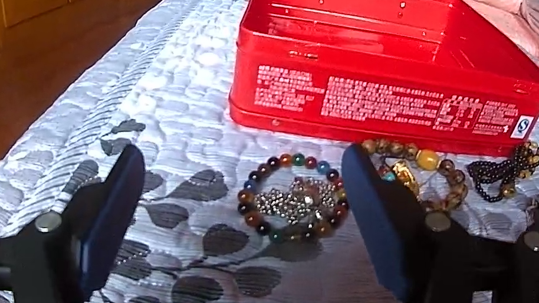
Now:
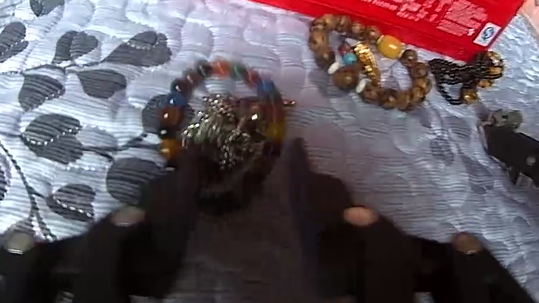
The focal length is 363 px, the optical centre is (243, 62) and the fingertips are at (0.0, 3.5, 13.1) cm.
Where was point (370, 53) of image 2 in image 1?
[408, 170]
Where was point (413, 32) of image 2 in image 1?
[449, 141]
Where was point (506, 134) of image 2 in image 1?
out of view
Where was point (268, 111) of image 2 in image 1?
[312, 234]
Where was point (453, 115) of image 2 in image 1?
[493, 212]
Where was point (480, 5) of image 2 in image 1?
[510, 102]
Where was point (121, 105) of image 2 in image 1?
[184, 233]
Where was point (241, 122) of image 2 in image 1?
[287, 245]
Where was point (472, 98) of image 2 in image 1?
[511, 192]
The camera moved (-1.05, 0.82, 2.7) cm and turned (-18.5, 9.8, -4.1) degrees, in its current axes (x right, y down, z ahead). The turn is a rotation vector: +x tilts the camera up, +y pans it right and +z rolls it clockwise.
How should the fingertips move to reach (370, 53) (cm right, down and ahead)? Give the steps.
In image 1: (408, 170)
Lens distortion: too large to triangulate
Depth ≈ 20.0 cm
Right of the camera ≈ 7.3 cm
Down from the camera ≈ -0.5 cm
Offset = (right, down, depth) - fingertips = (7.3, -0.5, 20.0) - (0.0, 3.5, 13.1) = (7.3, -4.0, 6.9) cm
Would the fingertips close on that exact spot? no
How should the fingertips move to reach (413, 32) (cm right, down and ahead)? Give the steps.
In image 1: (449, 141)
Lens distortion: too large to triangulate
Depth ≈ 22.6 cm
Right of the camera ≈ 11.4 cm
Down from the camera ≈ -2.0 cm
Offset = (right, down, depth) - fingertips = (11.4, -2.0, 22.6) - (0.0, 3.5, 13.1) = (11.4, -5.5, 9.5) cm
Would the fingertips close on that exact spot? no
